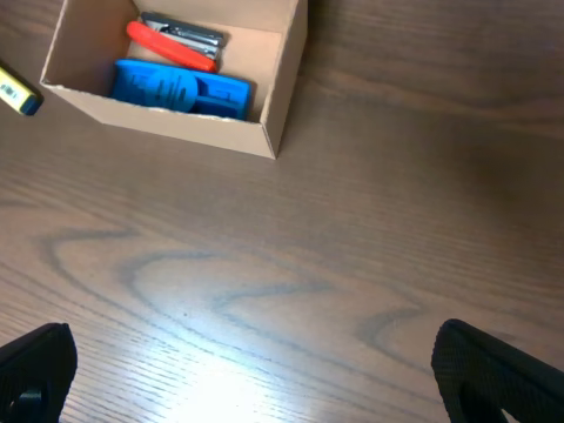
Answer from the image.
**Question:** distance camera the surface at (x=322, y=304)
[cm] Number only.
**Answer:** 35.6

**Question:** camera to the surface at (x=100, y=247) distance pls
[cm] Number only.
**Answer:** 37.5

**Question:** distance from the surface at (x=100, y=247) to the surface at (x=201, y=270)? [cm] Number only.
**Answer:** 10.9

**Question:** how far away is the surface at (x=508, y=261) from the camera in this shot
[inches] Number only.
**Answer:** 13.8

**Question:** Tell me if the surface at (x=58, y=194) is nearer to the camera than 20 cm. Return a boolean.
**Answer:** False

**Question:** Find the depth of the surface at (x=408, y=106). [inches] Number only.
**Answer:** 14.7

